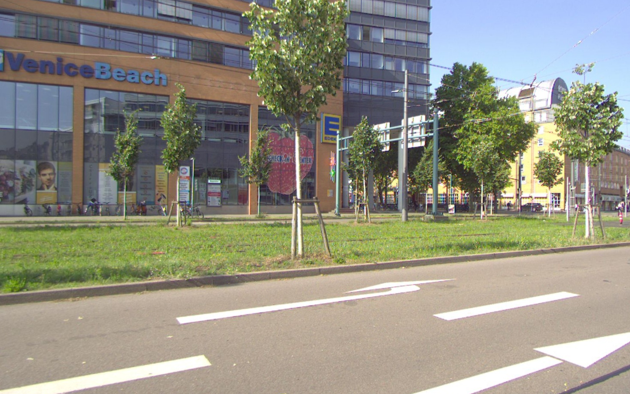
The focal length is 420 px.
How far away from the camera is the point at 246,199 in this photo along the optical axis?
4165 centimetres

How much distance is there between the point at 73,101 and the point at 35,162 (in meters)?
5.73

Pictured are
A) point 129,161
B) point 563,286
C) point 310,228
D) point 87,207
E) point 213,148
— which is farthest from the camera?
point 213,148

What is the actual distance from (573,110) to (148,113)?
37.8m

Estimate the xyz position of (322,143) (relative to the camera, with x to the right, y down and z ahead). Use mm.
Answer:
(778, -5495, 45688)

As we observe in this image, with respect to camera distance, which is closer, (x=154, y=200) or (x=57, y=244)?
(x=57, y=244)

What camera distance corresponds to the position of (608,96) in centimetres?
1489

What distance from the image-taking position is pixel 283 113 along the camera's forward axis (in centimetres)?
903

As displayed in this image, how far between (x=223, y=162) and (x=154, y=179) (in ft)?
21.1

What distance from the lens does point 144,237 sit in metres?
14.5

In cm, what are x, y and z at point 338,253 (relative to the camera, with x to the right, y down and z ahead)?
(51, 116, 913)

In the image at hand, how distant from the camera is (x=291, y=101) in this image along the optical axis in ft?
29.1

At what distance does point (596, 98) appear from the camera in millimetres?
14651

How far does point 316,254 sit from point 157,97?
36.0 m

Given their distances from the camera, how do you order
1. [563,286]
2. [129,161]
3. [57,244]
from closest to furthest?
[563,286], [57,244], [129,161]

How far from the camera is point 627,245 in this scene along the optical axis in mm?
12871

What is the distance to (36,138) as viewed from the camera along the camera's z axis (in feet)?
113

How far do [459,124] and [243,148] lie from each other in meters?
29.6

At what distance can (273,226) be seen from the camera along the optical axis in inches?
796

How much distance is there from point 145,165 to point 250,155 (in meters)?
10.7

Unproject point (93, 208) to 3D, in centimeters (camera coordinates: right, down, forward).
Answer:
(-1838, 90, 3500)

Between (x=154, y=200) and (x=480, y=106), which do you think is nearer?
(x=154, y=200)

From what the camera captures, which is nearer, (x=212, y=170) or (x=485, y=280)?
(x=485, y=280)
